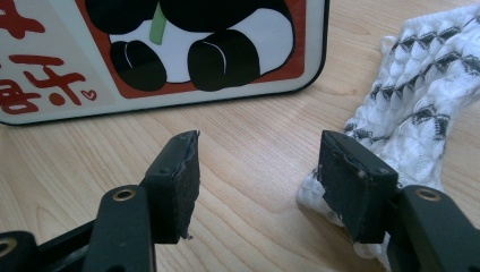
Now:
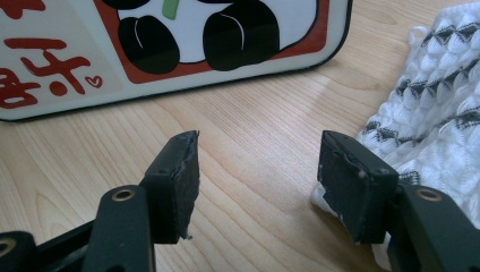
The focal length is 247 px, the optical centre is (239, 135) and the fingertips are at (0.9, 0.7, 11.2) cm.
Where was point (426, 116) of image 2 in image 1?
[395, 116]
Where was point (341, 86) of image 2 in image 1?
[322, 93]
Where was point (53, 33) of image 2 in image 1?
[52, 52]
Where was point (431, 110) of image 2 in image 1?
[399, 110]
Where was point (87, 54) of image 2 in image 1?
[82, 71]
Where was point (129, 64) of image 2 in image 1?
[121, 81]
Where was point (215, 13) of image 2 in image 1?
[198, 40]
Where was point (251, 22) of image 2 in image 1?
[232, 49]
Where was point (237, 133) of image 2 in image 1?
[226, 140]
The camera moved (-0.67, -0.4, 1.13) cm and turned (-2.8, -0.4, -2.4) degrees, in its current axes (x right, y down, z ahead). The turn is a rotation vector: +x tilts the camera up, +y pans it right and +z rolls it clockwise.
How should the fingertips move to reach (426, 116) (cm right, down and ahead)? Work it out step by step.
Same point in image 1: (395, 116)
Lens distortion: small
With the camera's turn undone = (395, 116) rotated by (2.8, 0.4, 2.4) degrees = (399, 110)
Shift in x = 399 - 426 = -27 px
Pixels from centre = 399 - 239 = 160 px
Depth = (focal length * move right - pixels from centre * move ahead) / shift = (247 * (-0.67) - 160 * 1.13) / (-27) = (-165.49 - 180.8) / (-27) = -346.29 / (-27) = 12.8 cm
Right of the camera = (x - centre x) * depth / focal length = (426 - 239) * 12.8 / 247 = 9.7 cm
Down from the camera = (y - centre y) * depth / focal length = (116 - 135) * 12.8 / 247 = -1.0 cm
Offset = (right, down, depth) - fingertips = (9.7, -1.0, 12.8) - (0.9, 0.7, 11.2) = (8.8, -1.7, 1.6) cm
Would closing now pinch that exact spot? no
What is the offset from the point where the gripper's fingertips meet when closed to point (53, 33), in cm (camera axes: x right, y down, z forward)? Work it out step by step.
Same point in image 1: (52, 52)
Lens distortion: small
With the camera's turn undone = (52, 52) rotated by (2.8, 0.4, 2.4) degrees = (55, 31)
Shift in x = 55 - 53 = 2 px, too small to triangulate
Depth by eye ~ 16.4 cm
Right of the camera ~ -12.5 cm
Down from the camera ~ -6.9 cm
Offset = (right, down, depth) - fingertips = (-12.5, -6.9, 16.4) - (0.9, 0.7, 11.2) = (-13.4, -7.6, 5.2) cm
Would closing now pinch that exact spot? no
